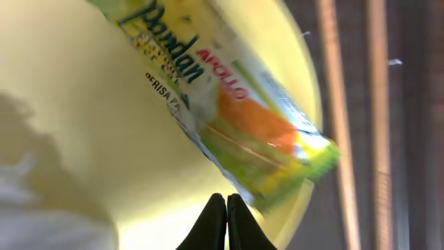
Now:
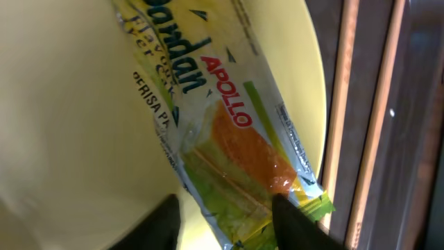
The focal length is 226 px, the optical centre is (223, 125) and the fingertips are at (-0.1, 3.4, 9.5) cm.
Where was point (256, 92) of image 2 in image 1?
[244, 67]
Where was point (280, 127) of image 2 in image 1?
[272, 91]
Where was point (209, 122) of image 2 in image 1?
[214, 102]
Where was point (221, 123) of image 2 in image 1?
[224, 101]
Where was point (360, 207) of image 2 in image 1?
[381, 157]
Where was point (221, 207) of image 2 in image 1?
[239, 168]
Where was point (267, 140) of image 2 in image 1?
[265, 105]
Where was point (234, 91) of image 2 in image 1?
[226, 71]
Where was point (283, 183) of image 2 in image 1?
[283, 139]
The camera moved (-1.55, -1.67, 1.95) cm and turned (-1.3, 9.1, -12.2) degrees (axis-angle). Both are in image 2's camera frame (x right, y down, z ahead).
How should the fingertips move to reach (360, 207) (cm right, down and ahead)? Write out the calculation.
In image 1: (381, 157)
Lens distortion: small
With the camera's turn undone = (381, 157) rotated by (1.3, -9.1, 12.2) degrees = (324, 175)
Shift in x = 324 - 360 = -36 px
Pixels from centre = 324 - 223 = 101 px
Depth = (focal length × move right - pixels from centre × move ahead) / shift = (226 × (-1.55) - 101 × 1.95) / (-36) = (-350.3 - 196.95) / (-36) = -547.25 / (-36) = 15.2 cm
Right of the camera = (x - centre x) × depth / focal length = (360 - 223) × 15.2 / 226 = 9.2 cm
Down from the camera = (y - centre y) × depth / focal length = (207 - 125) × 15.2 / 226 = 5.5 cm
Offset = (right, down, depth) - fingertips = (9.2, 5.5, 15.2) - (-0.1, 3.4, 9.5) = (9.3, 2.1, 5.7) cm
Is that point where the fingertips would close? no
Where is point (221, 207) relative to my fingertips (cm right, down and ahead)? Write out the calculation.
In image 1: (239, 168)
Lens distortion: small
With the camera's turn undone = (239, 168) rotated by (1.3, -9.1, 12.2) degrees = (194, 162)
Shift in y = 162 - 207 = -45 px
Pixels from centre = 162 - 125 = 37 px
Depth = (focal length × move down - pixels from centre × move ahead) / shift = (226 × (-1.67) - 37 × 1.95) / (-45) = (-377.42 - 72.15) / (-45) = -449.57 / (-45) = 10.0 cm
Right of the camera = (x - centre x) × depth / focal length = (221 - 223) × 10.0 / 226 = -0.1 cm
Down from the camera = (y - centre y) × depth / focal length = (207 - 125) × 10.0 / 226 = 3.6 cm
Offset = (right, down, depth) - fingertips = (-0.1, 3.6, 10.0) - (-0.1, 3.4, 9.5) = (0.0, 0.2, 0.5) cm
Is that point where the fingertips would close? yes
